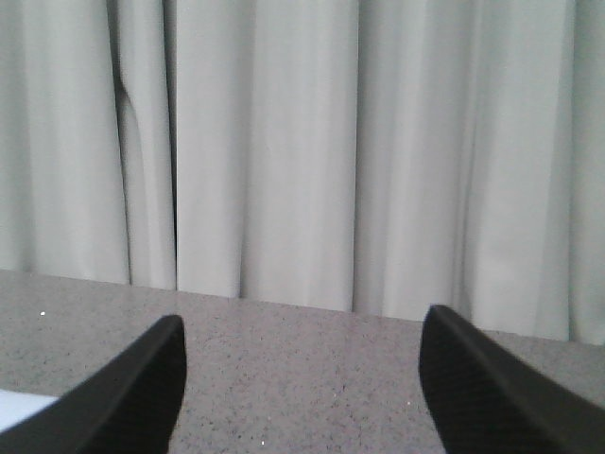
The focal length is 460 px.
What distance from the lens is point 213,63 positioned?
623mm

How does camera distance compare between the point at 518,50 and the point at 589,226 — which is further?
the point at 589,226

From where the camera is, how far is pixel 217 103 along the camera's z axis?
63.5cm

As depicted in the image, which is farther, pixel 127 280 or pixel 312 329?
pixel 127 280

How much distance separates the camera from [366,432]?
1.382ft

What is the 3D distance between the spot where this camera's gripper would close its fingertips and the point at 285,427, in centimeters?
34.2

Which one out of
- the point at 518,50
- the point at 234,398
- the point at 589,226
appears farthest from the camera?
the point at 589,226

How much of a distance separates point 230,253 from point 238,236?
28 millimetres

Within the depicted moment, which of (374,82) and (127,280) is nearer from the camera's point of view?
(374,82)

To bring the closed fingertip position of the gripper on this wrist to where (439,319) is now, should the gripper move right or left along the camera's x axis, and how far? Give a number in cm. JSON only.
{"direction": "right", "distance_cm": 2.9}

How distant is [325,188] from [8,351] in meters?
0.418

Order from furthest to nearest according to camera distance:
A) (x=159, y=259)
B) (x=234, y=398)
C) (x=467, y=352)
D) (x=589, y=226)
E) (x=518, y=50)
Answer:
(x=159, y=259)
(x=589, y=226)
(x=518, y=50)
(x=234, y=398)
(x=467, y=352)

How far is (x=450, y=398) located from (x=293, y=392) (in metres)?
0.402

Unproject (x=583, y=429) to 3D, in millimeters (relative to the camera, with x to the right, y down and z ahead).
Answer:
(38, 29, 64)

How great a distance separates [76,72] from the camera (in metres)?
0.644

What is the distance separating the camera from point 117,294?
26.56 inches

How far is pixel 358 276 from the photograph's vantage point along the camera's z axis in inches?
26.86

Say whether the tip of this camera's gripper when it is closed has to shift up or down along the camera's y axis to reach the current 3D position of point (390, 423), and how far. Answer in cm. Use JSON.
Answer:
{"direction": "down", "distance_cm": 16.1}

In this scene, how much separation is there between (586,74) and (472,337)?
0.614m

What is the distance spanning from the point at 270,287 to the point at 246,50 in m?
0.344

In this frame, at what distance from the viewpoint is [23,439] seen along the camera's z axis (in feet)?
0.216

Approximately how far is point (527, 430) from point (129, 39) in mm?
696

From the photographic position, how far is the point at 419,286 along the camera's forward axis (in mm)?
653

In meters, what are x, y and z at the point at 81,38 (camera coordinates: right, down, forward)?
(-0.304, -0.242, 0.634)

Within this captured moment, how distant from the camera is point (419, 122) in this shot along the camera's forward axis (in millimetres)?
604

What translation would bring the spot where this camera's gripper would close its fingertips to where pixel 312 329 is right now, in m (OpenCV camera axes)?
(0.008, 0.116, 0.489)

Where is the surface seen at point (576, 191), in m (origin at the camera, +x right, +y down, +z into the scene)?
(0.355, -0.033, 0.613)
